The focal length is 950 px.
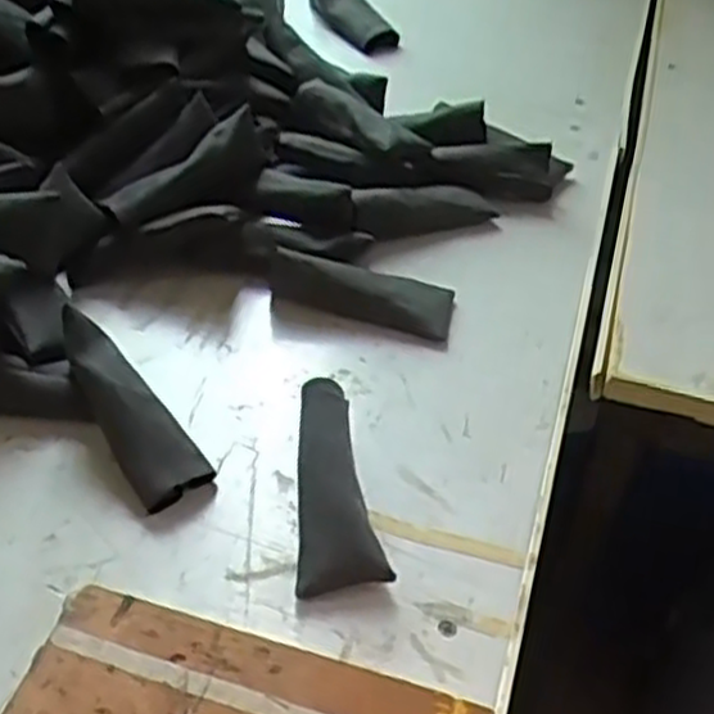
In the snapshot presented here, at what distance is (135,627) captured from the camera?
1.267ft

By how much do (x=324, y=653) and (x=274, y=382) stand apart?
16.3 centimetres

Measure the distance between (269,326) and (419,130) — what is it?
0.183m

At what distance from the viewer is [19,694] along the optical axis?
0.363 meters

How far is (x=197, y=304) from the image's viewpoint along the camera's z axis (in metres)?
0.549

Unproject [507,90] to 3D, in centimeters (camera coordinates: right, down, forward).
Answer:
(17.5, -30.9, 109.9)

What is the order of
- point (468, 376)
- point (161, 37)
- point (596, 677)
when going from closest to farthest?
point (468, 376), point (161, 37), point (596, 677)

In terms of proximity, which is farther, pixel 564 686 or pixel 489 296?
pixel 564 686

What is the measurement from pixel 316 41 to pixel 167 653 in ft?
1.960

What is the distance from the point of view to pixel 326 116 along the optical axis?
0.640 meters

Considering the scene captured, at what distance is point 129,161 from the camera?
0.598 metres

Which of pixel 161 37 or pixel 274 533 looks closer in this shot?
pixel 274 533

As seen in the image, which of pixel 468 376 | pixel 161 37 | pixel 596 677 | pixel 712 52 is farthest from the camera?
pixel 596 677

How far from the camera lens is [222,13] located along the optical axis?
2.058 feet

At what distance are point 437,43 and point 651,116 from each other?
1.392ft

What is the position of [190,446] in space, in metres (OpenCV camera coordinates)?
(-0.079, 0.043, 0.453)

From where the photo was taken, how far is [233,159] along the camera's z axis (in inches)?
22.50

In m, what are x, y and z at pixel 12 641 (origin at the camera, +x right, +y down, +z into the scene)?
(-0.142, 0.118, 0.392)

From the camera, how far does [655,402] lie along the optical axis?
51.9 centimetres

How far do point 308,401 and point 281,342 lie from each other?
0.092 metres

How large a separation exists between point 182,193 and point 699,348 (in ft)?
1.027

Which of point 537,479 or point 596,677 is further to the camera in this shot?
point 596,677

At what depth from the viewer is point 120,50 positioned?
0.610 metres
